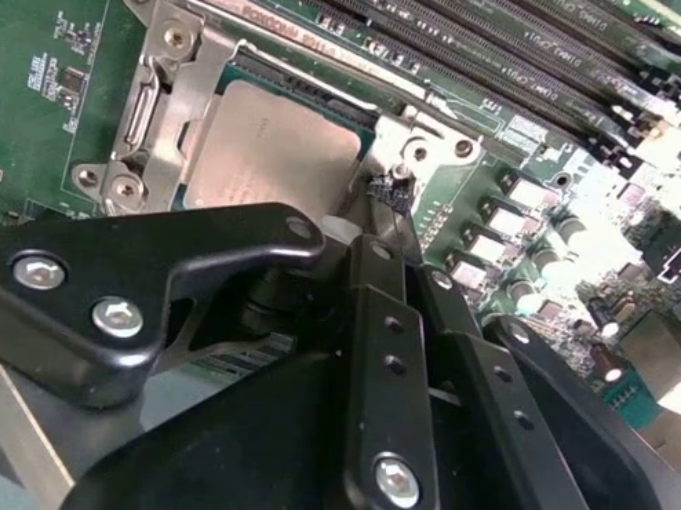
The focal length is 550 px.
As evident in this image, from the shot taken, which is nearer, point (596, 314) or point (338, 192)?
point (338, 192)

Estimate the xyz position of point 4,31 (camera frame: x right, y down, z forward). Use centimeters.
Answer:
(-8.7, -5.8, 13.7)

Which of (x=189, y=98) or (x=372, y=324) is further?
(x=189, y=98)

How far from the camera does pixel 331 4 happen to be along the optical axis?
132mm

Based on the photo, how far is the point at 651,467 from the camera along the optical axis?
93 millimetres

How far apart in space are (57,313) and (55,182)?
110mm

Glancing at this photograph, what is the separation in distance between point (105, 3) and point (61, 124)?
0.037 meters

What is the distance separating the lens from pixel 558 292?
18.3 cm

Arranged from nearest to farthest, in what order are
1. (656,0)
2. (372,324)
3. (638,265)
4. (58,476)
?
(58,476)
(372,324)
(656,0)
(638,265)

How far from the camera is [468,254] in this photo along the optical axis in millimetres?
170

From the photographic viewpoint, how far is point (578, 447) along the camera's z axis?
99mm

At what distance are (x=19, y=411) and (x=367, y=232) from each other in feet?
0.294

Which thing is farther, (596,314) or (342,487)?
(596,314)

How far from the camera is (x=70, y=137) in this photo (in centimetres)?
15.3

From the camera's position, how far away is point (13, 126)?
5.94 inches

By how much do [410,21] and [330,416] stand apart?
3.97 inches

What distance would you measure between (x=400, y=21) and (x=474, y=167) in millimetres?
47

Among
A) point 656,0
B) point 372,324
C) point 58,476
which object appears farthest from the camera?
point 656,0

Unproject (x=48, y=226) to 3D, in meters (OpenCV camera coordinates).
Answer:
(-0.042, -0.004, 0.078)

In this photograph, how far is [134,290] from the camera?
0.076 metres

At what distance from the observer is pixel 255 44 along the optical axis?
137mm

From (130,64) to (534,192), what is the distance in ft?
0.382

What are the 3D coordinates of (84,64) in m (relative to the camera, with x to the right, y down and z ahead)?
(-0.068, -0.051, 0.142)
